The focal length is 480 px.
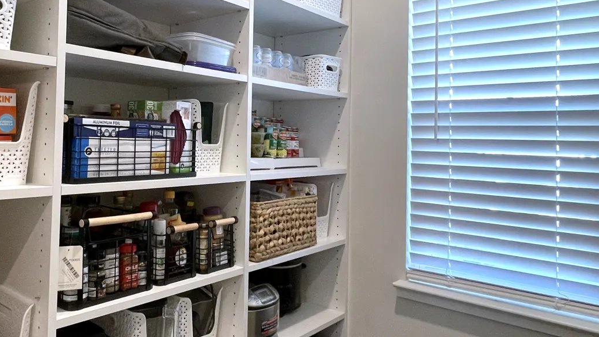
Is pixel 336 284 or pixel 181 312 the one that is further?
pixel 336 284

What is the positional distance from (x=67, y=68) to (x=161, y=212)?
0.50 metres

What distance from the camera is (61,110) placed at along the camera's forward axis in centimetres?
95

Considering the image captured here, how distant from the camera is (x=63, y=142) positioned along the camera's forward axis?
3.38 ft

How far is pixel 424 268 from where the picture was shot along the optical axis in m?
1.98

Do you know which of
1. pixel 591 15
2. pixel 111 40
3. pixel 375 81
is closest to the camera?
pixel 111 40

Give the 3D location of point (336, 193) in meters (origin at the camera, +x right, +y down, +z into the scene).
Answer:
(0.14, 0.10, 2.11)

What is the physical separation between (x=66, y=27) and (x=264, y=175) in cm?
83

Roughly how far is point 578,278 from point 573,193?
263mm

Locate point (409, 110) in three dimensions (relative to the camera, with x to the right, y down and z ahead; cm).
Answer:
(40, -23, 197)

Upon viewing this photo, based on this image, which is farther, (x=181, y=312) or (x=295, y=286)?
(x=295, y=286)

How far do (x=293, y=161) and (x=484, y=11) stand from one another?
849mm

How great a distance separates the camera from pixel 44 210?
38.0 inches

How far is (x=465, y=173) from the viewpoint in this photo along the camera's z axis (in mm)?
1891

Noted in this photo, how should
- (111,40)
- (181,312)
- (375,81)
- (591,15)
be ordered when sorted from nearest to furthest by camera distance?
(111,40) < (181,312) < (591,15) < (375,81)

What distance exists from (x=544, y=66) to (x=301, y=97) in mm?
819

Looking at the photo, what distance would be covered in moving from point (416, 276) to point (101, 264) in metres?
1.25

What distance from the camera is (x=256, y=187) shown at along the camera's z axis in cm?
192

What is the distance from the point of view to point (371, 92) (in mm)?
2035

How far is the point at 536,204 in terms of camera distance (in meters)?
1.79

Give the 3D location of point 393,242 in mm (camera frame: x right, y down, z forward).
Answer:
(342, 279, 2033)

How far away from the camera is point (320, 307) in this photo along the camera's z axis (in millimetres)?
2173

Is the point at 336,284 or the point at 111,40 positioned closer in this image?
the point at 111,40
